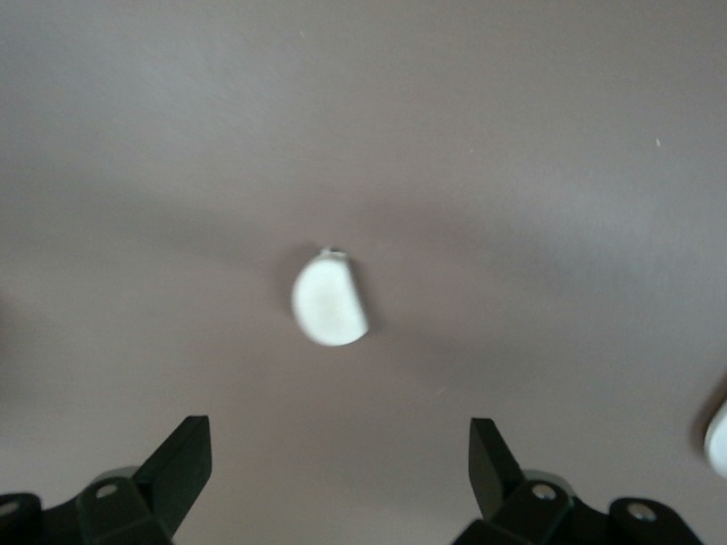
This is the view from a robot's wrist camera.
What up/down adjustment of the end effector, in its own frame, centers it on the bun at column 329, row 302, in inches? 1.2 inches up
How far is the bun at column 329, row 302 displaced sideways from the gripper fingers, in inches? 0.6 inches to the left
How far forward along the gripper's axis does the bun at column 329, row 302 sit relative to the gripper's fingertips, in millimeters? 151 millimeters
